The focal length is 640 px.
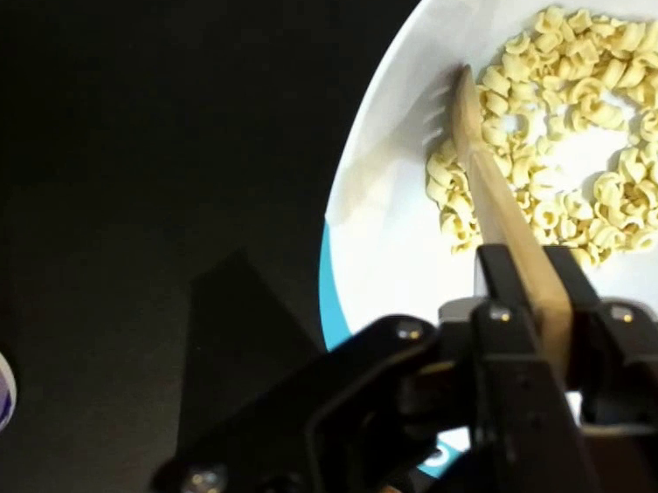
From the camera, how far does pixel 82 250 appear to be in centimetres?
45.6

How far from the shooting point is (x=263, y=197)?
0.442 m

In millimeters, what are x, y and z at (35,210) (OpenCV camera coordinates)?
(-189, -24, 447)

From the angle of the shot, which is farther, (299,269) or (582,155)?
(299,269)

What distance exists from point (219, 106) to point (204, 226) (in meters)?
0.083

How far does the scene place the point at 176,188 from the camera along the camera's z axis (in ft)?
1.445

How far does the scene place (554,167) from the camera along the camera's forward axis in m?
0.412

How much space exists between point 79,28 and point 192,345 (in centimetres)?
22.3

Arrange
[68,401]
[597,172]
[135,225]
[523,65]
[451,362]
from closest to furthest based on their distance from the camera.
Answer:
[451,362], [523,65], [597,172], [135,225], [68,401]

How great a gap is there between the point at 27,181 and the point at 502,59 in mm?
312

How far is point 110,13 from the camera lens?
0.404m

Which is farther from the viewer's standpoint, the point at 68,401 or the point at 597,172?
the point at 68,401

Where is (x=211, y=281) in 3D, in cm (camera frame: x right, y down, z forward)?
(-8.1, 2.4, 46.4)

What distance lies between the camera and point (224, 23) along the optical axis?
40.4 cm

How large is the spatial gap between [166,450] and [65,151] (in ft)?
0.769

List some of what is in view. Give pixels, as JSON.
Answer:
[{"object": "wooden spoon", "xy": [497, 197]}]

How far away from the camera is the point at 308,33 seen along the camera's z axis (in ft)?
1.326

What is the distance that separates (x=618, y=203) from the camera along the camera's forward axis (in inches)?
15.81
